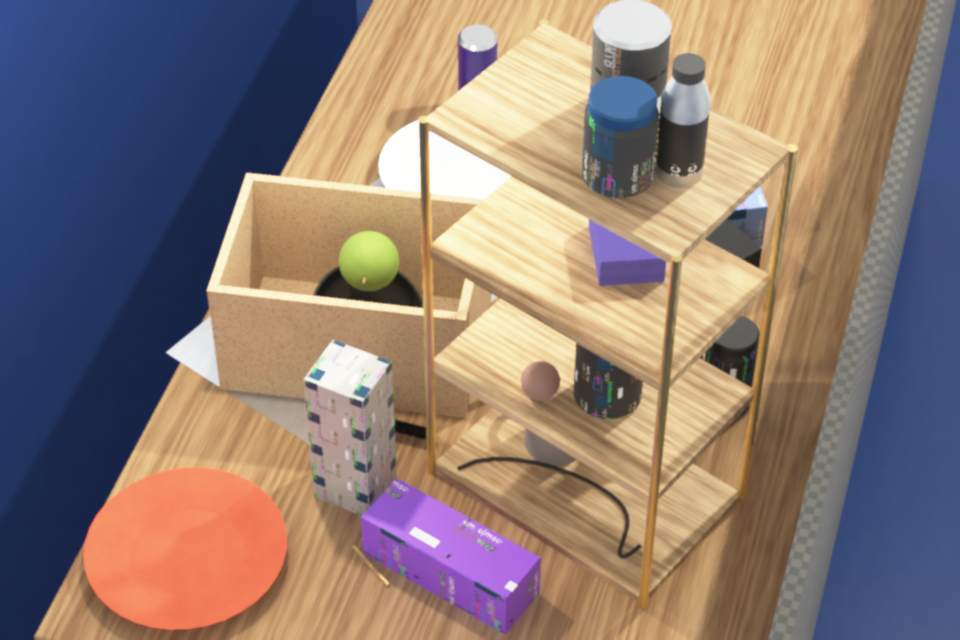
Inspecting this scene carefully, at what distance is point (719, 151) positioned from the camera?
6.733ft

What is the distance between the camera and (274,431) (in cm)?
252.1

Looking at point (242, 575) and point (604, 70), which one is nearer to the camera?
point (604, 70)

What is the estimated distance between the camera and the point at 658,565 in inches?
93.43

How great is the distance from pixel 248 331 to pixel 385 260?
0.183 meters

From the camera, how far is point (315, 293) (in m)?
2.553

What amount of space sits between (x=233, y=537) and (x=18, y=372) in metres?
0.638

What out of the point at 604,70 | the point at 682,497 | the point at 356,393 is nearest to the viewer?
the point at 604,70

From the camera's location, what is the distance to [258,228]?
2.628m

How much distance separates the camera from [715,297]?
2165mm

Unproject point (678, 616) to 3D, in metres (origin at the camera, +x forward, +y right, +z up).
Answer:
(2.340, 0.218, -0.325)

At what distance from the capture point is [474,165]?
9.289 ft

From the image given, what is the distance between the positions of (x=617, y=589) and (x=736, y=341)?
0.321 meters

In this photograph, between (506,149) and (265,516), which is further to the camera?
(265,516)

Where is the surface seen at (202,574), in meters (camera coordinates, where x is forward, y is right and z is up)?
(2.373, -0.309, -0.283)

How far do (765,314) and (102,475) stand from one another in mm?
1425

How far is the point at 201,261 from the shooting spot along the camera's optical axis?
3547 mm
